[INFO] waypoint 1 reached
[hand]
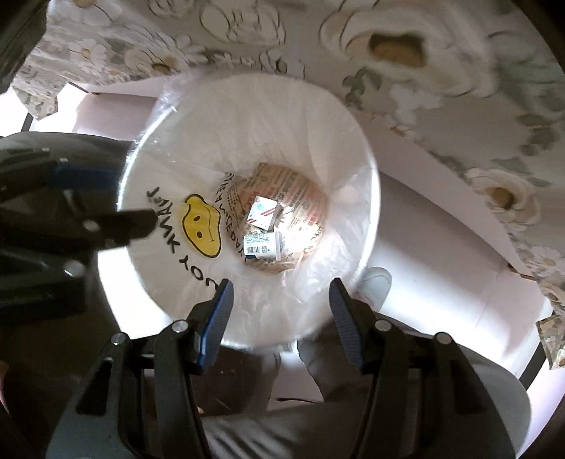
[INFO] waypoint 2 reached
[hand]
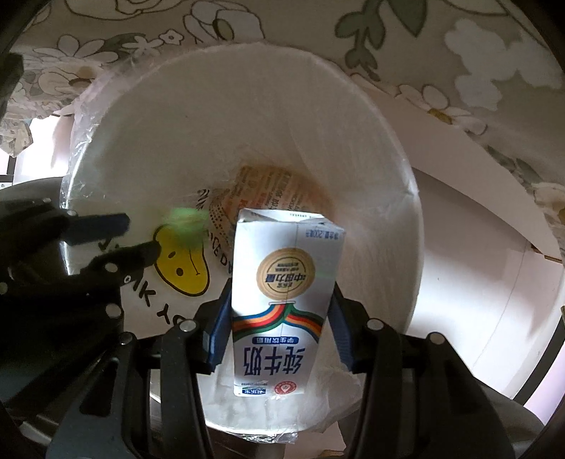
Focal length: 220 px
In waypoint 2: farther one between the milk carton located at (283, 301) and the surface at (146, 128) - the surface at (146, 128)
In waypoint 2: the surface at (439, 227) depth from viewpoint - 26.4 centimetres
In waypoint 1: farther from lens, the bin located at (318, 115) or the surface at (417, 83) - the bin located at (318, 115)
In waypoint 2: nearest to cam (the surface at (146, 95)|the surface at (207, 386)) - the surface at (146, 95)
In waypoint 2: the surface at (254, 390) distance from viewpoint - 10.3 centimetres
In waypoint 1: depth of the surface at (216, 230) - 35.7 centimetres
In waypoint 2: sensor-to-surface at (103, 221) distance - 9.5 centimetres
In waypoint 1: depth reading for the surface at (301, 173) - 38.2 centimetres
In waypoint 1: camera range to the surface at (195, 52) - 13.3 centimetres
